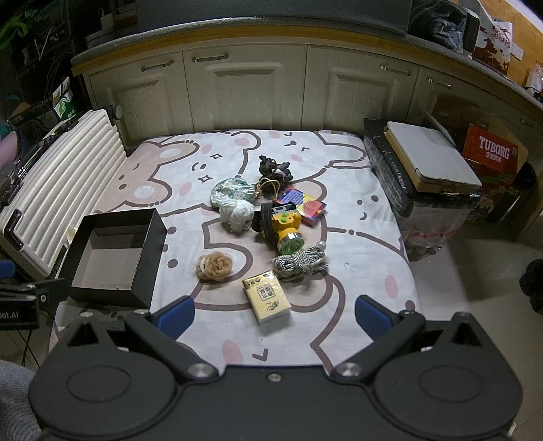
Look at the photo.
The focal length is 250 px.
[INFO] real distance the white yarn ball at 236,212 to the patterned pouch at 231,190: 75 millimeters
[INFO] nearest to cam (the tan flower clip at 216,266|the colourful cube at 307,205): the tan flower clip
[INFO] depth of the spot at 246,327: 375 millimeters
